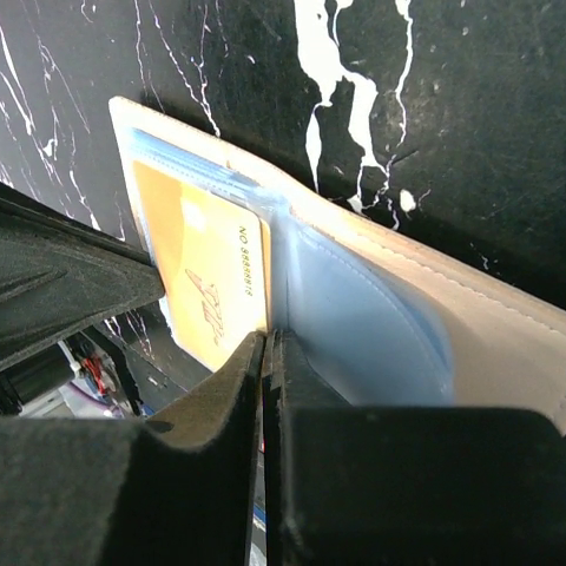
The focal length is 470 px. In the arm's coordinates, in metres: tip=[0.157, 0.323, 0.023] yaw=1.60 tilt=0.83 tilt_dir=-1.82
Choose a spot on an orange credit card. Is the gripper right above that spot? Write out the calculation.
Orange credit card: pixel (205, 238)
Spot straight below the gripper: (286, 326)
Error right in the image ~ -0.020 m
Error up in the image ~ 0.031 m
Image right, in the arm's axes = (cos(yaw), sin(yaw)) = (cos(1.60), sin(1.60)) = (-0.029, 1.000)
Image up, in the arm's axes = (-sin(yaw), cos(yaw)) = (-1.000, -0.029)
Move = error right * image right + error up * image up = -0.020 * (-0.029, 1.000) + 0.031 * (-1.000, -0.029) = (-0.030, -0.021) m
New position = tip + move = (0.157, 0.323) + (-0.030, -0.021) = (0.127, 0.302) m
Length of the move = sqrt((-0.030)**2 + (-0.021)**2) = 0.037 m
Lined up (within 0.02 m)? 0.037 >= 0.02, so no
